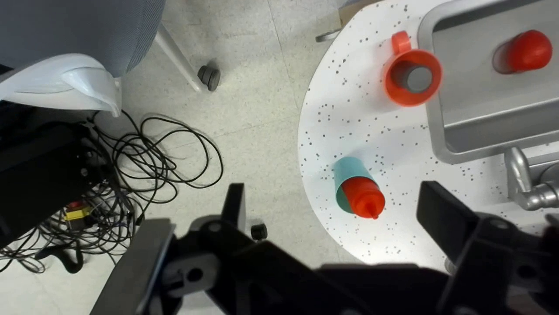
Work out whether the white counter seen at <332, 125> or the red cup seen at <410, 99> is the more distant one.
Answer: white counter
closer one? the red sauce bottle / the sink
Answer: red sauce bottle
Any idea how wide the red cup seen at <410, 99> is? In inches, please. Round it. Leave out the unit.
Answer: 2
What's the range from the camera to the blue cup seen at <347, 167>? In inches, please. Round it. Leave out the unit.
Answer: 15
